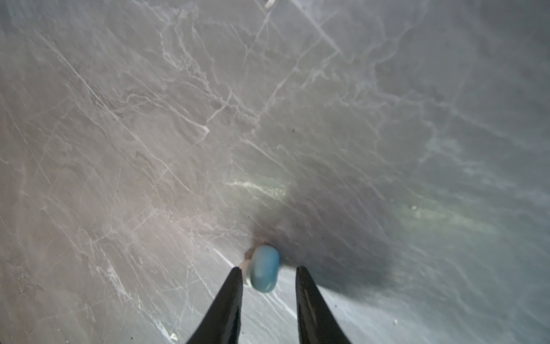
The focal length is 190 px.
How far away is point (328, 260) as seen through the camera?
0.093m

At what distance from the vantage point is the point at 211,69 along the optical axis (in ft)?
0.311

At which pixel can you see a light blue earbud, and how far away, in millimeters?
[264,269], 92 millimeters

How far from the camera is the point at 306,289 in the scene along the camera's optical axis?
0.076 m

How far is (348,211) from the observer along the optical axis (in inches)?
3.37

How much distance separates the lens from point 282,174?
9.3cm

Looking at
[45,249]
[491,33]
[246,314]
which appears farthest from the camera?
[45,249]

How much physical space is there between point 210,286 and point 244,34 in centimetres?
13.5

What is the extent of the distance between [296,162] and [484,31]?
73mm

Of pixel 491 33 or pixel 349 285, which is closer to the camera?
pixel 491 33

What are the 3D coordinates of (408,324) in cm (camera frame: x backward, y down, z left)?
(-8.6, 6.6, -6.3)

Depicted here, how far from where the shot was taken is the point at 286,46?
8.1 centimetres

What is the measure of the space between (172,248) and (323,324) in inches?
4.19

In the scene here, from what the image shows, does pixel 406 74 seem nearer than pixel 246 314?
Yes

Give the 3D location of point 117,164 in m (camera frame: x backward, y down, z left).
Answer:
(-0.131, -0.001, 0.102)

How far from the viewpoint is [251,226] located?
0.105 m

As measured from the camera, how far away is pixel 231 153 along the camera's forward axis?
0.100 m

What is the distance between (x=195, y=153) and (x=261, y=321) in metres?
0.100
